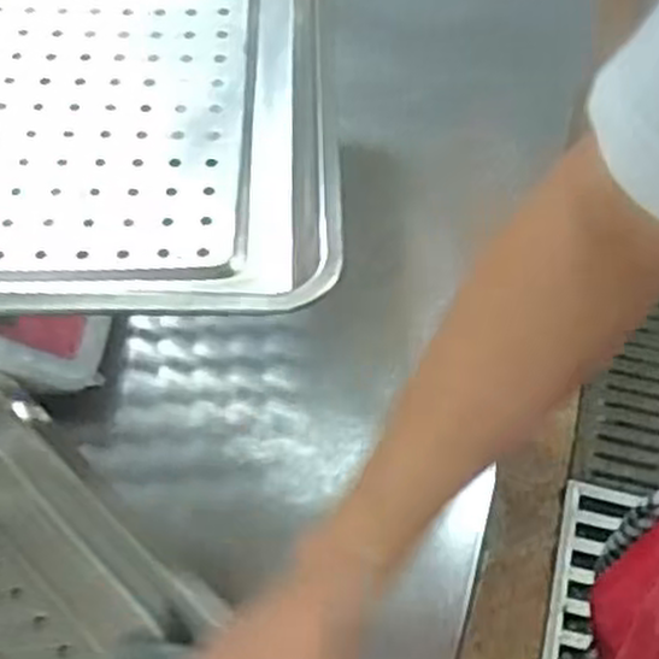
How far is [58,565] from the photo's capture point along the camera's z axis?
0.585m

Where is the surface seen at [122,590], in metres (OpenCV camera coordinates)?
(-0.117, 0.148, 0.571)

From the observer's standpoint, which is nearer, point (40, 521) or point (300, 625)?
point (300, 625)

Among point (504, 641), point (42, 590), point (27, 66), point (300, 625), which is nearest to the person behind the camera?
point (300, 625)

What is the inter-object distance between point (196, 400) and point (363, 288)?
0.487 feet

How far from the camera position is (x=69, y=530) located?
1.942 feet

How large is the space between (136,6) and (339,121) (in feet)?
0.649

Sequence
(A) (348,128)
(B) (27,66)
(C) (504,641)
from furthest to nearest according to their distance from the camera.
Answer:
1. (C) (504,641)
2. (A) (348,128)
3. (B) (27,66)

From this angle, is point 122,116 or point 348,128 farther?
point 348,128

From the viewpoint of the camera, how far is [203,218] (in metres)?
0.574

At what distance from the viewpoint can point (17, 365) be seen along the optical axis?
612 millimetres

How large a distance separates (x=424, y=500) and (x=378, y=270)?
32.4 centimetres

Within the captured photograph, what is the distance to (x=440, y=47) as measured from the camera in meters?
0.877

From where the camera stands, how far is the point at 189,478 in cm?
61.8

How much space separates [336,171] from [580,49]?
0.289 meters

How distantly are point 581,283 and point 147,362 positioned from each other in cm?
36.8

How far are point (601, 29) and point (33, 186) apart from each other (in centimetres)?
59.9

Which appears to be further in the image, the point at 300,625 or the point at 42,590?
the point at 42,590

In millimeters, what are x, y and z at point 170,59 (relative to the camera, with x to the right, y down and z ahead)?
(-113, -195, 666)

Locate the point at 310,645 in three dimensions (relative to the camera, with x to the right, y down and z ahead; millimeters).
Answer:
(-7, 142, 446)

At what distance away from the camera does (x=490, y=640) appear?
4.517 ft

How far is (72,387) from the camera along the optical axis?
624mm

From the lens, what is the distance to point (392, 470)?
41.4cm
